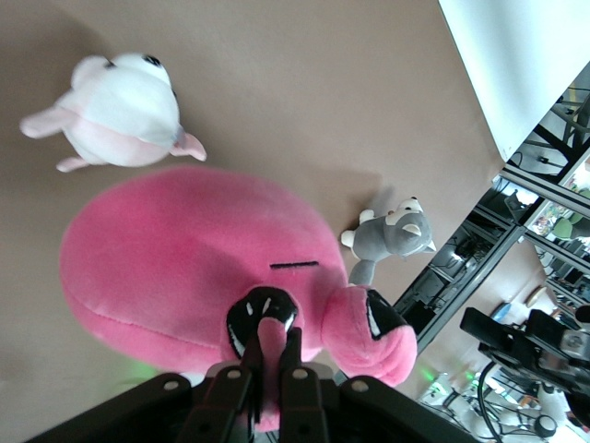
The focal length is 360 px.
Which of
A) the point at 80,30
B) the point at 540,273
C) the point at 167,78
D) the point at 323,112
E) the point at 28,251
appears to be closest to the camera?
the point at 167,78

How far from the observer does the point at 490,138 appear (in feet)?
3.334

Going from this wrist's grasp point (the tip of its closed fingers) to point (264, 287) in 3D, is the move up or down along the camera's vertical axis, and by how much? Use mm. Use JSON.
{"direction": "up", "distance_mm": 33}

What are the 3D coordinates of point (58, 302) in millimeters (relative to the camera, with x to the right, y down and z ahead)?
(-373, 120, 552)

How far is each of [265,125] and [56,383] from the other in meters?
0.585

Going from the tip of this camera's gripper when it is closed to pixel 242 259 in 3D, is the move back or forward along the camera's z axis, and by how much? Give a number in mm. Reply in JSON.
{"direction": "forward", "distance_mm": 38}

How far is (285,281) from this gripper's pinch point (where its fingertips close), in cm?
4.9

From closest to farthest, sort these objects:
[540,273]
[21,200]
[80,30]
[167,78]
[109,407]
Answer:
[109,407] → [167,78] → [80,30] → [21,200] → [540,273]

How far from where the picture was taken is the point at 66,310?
0.568 m

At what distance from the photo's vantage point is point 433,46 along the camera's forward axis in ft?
2.325

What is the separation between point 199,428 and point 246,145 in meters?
0.543

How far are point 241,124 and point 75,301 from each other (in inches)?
16.97

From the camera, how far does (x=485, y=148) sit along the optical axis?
1028 mm

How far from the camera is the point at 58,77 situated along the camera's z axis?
408 millimetres

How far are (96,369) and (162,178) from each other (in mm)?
605

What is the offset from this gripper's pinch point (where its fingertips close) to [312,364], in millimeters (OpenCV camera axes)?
(16, -11, -31)

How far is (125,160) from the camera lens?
34.9 cm

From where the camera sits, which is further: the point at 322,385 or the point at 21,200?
the point at 21,200

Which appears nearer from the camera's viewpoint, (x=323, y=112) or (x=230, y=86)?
(x=230, y=86)

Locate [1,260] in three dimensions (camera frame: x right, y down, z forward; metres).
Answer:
(-0.400, 0.048, 0.478)

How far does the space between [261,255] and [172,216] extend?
56 millimetres

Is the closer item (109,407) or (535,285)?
(109,407)

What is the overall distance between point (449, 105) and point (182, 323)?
2.756 ft

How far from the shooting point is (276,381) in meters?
0.128

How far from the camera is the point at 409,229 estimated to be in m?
0.766

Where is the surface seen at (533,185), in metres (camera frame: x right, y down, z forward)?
(0.724, -0.124, 1.089)

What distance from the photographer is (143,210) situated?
20.7 cm
